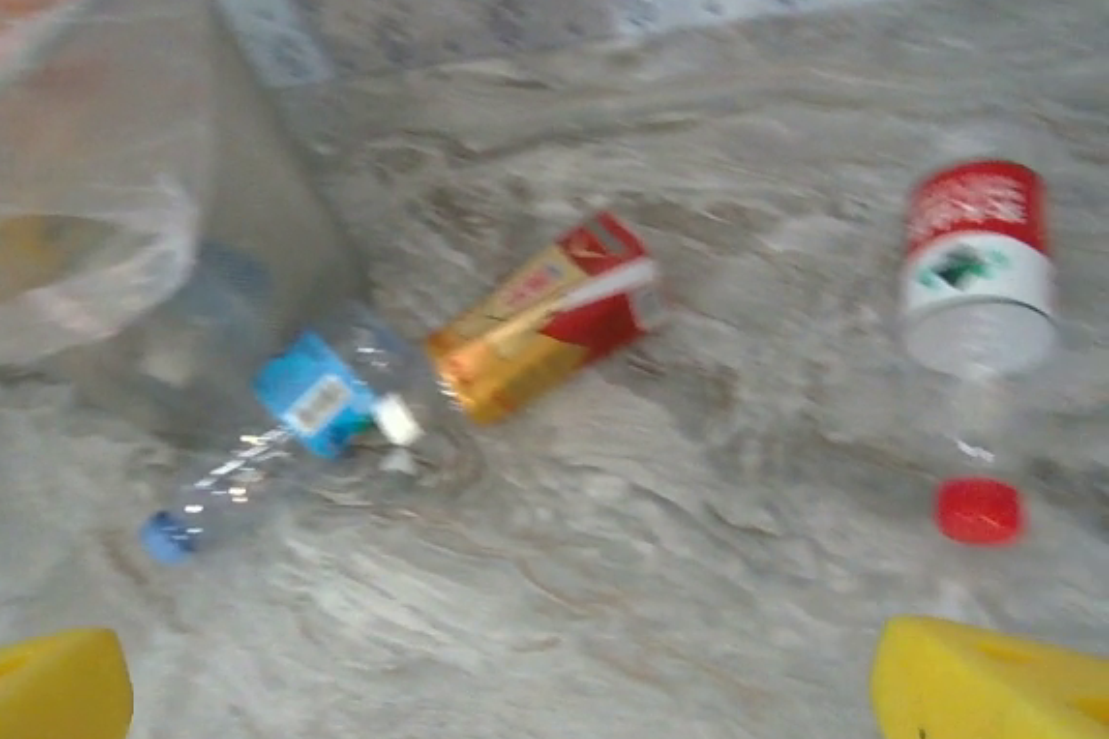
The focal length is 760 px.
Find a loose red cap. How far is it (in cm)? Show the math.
Location: (978, 511)
Opposite edges: (979, 478), (979, 544)
Size in the image = 544 − 478 = 66 px
Physical size ≈ 2.8 cm
Depth = focal length × physical size ÷ size in the image = 760 × 2.8 ÷ 66 = 32.2 cm
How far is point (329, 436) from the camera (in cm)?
44.7
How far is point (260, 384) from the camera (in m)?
0.451
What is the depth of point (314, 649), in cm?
42.2
